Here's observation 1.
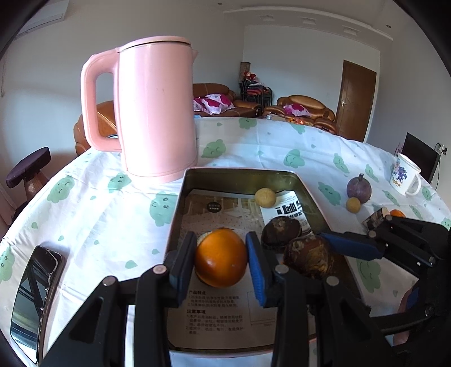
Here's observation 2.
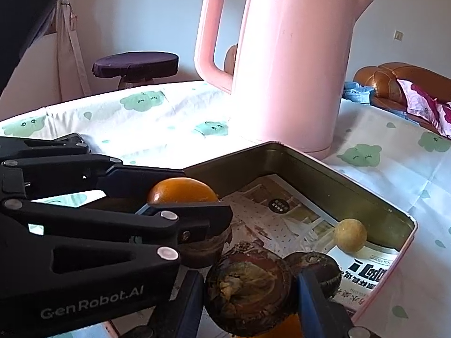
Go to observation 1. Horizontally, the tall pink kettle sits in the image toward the left.
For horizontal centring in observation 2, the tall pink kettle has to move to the left.
